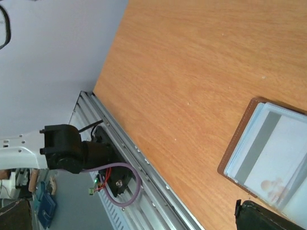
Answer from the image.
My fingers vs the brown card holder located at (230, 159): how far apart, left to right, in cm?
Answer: 11.8 right
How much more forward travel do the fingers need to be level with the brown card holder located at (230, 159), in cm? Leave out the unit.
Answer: 15.8
